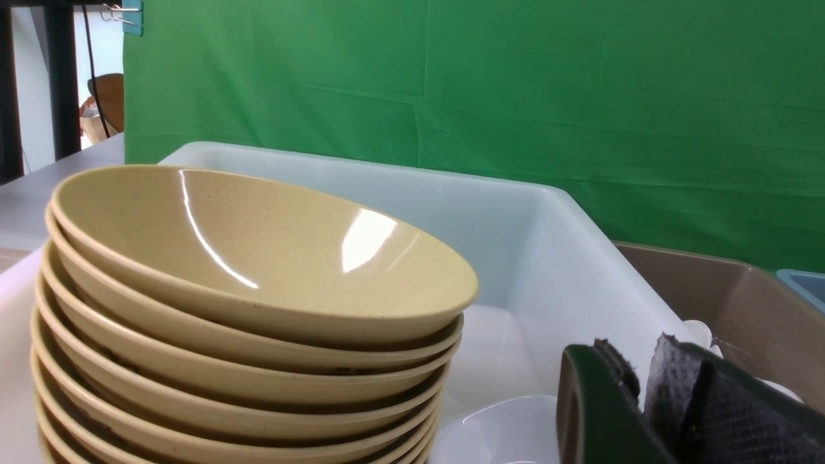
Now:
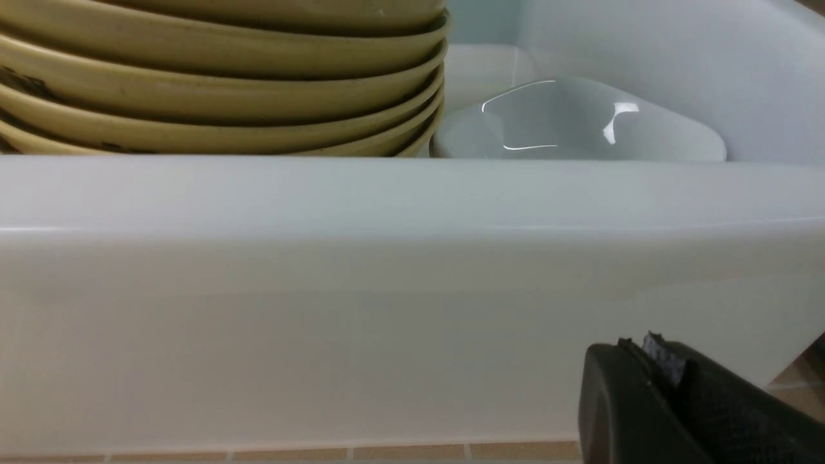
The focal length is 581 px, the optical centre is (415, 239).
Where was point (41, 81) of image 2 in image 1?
[109, 429]
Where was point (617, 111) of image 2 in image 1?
hidden
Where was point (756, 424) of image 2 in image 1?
on the gripper
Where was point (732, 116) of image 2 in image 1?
out of view
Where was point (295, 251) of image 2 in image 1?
out of view
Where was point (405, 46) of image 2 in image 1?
[410, 405]
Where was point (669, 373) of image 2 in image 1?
on the gripper
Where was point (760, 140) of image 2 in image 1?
out of view
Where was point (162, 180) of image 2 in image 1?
out of view
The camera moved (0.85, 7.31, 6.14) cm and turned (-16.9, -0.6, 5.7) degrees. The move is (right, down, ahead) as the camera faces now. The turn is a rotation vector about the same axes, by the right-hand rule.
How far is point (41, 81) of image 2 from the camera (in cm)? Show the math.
Match in image 1: (109, 429)
Lens distortion: small
Without the rotation = (109, 429) rotated by (16.9, 0.6, -5.7) degrees = (144, 278)
Parallax in y = 278 - 81 = 197 px
Pixels from centre = 278 - 239 = 39 px
Depth = (focal length * move down - pixels from centre * move ahead) / parallax = (581 * 7.31 - 39 * 6.14) / 197 = (4247.11 - 239.46) / 197 = 4007.65 / 197 = 20.3 cm
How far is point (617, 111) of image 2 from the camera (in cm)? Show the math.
Match in image 1: hidden, so can't triangulate
Estimated depth ~ 33.3 cm
